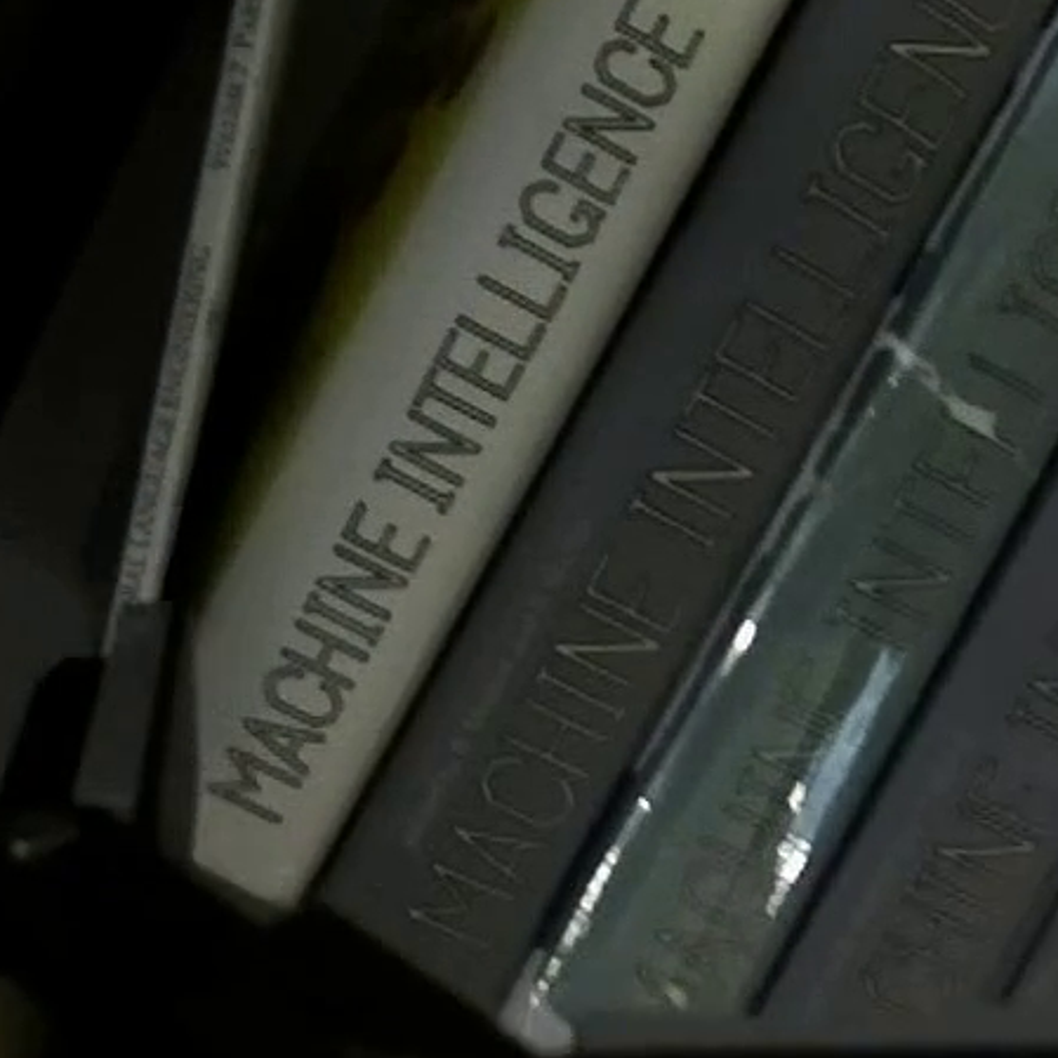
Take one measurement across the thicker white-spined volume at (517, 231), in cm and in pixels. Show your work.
Physical span ≈ 4.4 cm
Edges: (418, 177), (634, 294)
Apparent span = √((634 - 418)² + (294 - 177)²) = 246 px
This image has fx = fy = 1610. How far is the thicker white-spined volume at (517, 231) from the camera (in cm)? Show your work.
Distance from the camera = focal length · physical span / apparent span = 1610 · 4.4 / 246 = 28.8 cm
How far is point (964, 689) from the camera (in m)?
0.295
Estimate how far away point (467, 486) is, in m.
0.290
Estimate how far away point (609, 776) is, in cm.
29.3
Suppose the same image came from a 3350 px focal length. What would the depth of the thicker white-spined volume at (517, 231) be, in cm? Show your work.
Distance from the camera = focal length · physical span / apparent span = 3350 · 4.4 / 246 = 59.9 cm
